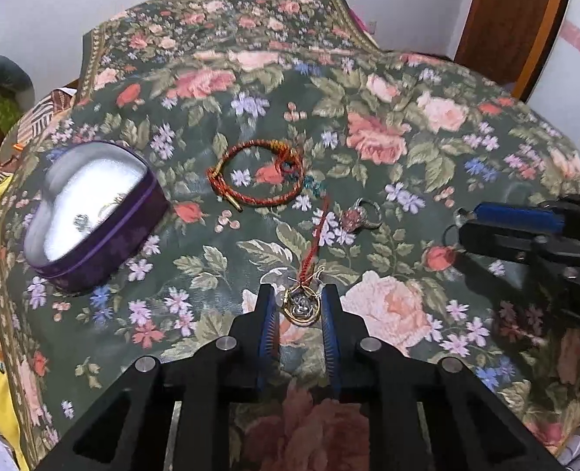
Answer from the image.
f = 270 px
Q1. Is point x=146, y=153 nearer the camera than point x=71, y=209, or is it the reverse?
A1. I'd say point x=71, y=209.

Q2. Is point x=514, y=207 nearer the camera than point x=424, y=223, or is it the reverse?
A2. I'd say point x=514, y=207.

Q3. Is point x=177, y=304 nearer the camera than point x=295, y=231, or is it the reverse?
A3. I'd say point x=177, y=304.

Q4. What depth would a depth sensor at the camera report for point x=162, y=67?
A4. It's roughly 21.1 centimeters from the lens.

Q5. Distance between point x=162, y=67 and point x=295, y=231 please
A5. Around 22.4 centimeters.

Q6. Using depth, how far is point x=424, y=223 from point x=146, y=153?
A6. Straight line: 20.6 centimeters.

